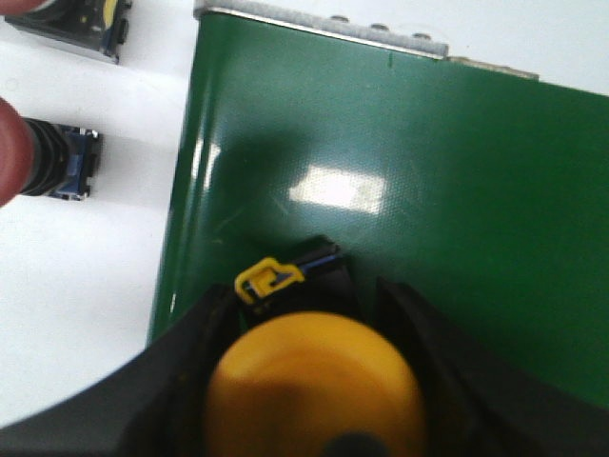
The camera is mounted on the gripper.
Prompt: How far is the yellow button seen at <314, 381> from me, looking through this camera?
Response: 8.2 centimeters

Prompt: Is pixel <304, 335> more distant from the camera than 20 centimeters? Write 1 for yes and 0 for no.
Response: 0

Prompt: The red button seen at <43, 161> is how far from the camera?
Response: 16.3 centimeters

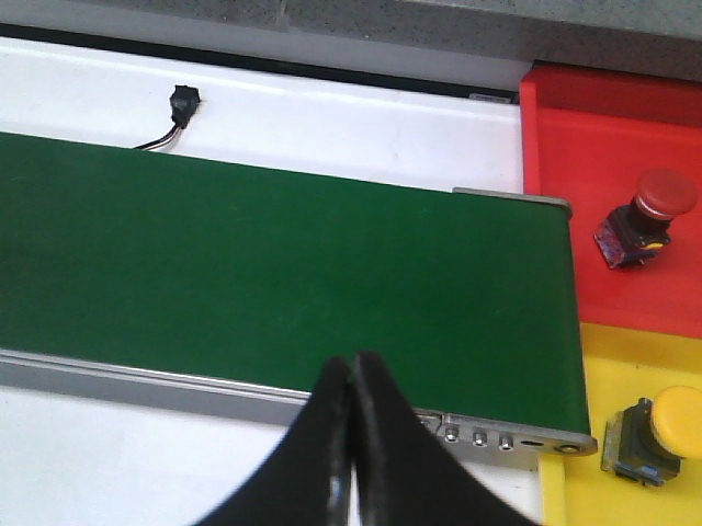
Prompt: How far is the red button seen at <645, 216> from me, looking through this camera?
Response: 35.7 centimeters

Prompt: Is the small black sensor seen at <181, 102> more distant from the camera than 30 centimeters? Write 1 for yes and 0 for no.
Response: 1

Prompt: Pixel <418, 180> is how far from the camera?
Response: 44.5 centimeters

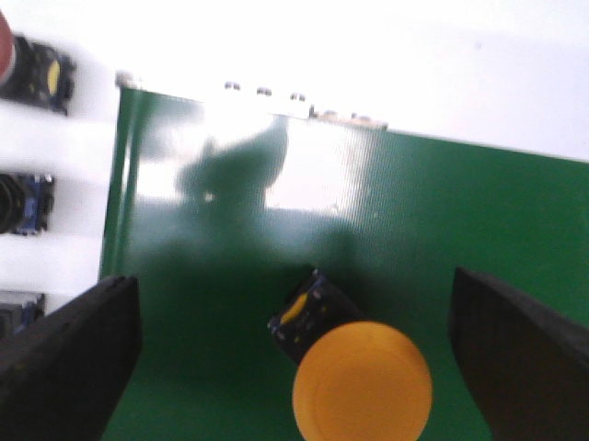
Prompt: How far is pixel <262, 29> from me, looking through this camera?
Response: 25.5 centimeters

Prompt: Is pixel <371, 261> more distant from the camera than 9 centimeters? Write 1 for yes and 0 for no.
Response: 1

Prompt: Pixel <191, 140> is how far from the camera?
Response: 18.5 centimeters

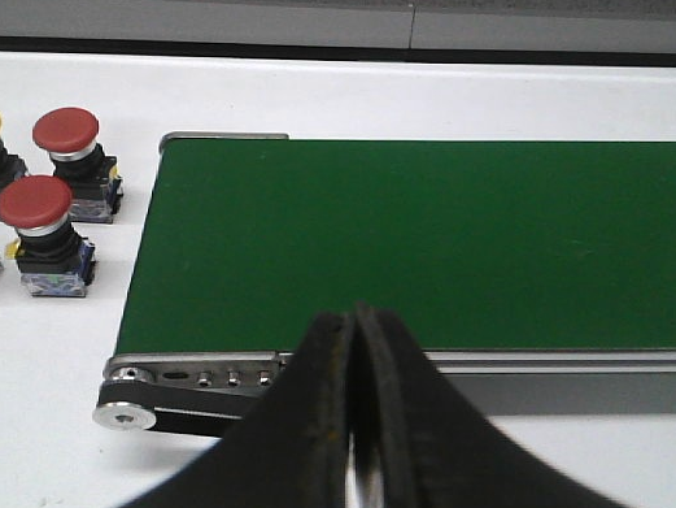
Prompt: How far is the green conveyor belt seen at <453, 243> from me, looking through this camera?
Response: 35.4 centimeters

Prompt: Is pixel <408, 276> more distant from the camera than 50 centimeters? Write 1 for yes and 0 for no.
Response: 0

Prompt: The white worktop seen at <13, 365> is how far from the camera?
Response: 37.6 centimeters

